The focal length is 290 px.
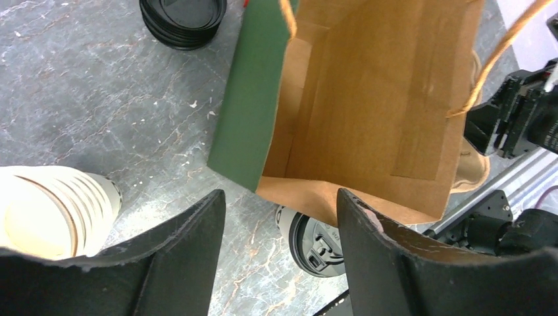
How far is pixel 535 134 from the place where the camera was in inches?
11.43

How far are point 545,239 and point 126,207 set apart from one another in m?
0.559

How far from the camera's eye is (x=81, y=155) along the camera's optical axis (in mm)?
332

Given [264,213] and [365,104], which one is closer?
[365,104]

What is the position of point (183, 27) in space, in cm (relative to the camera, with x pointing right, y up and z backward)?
(-11.1, 14.5, -31.2)

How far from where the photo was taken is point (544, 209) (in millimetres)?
587

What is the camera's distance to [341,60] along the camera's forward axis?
308 millimetres

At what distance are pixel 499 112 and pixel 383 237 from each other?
315mm

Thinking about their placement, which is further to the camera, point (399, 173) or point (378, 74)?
point (378, 74)

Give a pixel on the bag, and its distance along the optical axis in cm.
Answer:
(368, 105), 24.6 cm

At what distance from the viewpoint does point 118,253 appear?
0.070 m

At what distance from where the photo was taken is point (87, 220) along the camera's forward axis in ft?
0.602

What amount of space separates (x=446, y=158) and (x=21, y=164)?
0.417 metres

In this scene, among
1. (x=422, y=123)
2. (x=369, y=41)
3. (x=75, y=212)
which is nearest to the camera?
(x=75, y=212)

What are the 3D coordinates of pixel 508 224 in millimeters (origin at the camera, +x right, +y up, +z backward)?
(361, -106, -452)

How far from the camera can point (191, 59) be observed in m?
0.370

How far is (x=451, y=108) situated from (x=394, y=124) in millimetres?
43

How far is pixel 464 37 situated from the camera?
179 mm
